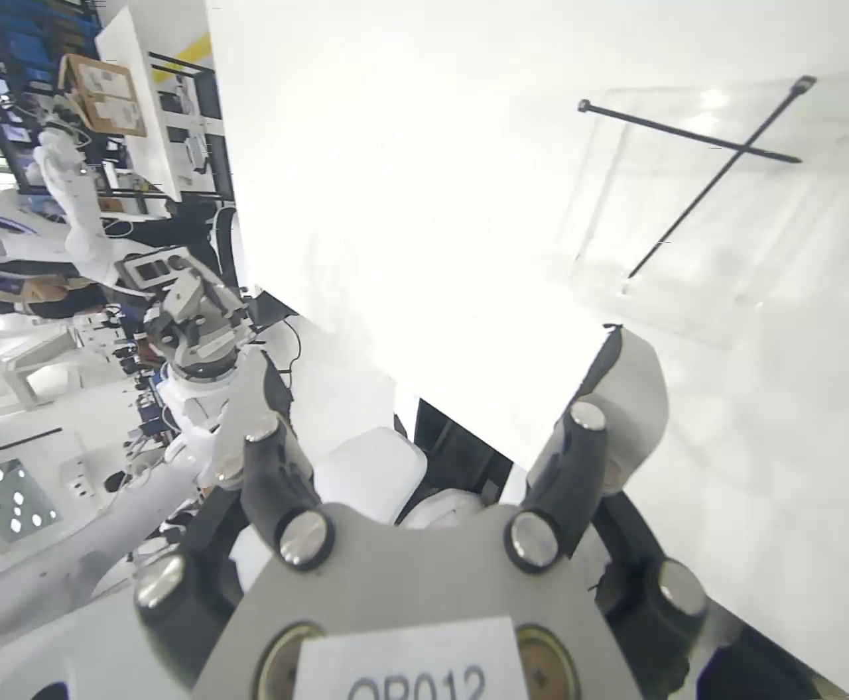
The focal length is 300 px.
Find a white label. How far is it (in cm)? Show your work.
Pixel: (452, 659)
Edge pixels: (299, 658), (519, 658)
Apparent size = 519 - 299 = 220 px
Real size ~ 3.2 cm
Depth = focal length * real size / apparent size = 300 * 3.2 / 220 = 4.4 cm
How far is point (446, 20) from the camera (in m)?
0.22
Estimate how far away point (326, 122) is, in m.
0.35
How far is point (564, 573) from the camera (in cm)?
5.3
